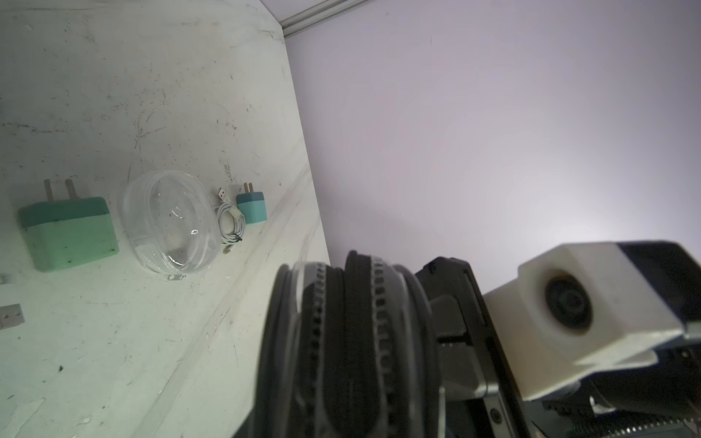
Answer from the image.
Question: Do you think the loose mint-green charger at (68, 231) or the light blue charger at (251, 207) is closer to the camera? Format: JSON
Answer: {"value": "loose mint-green charger"}

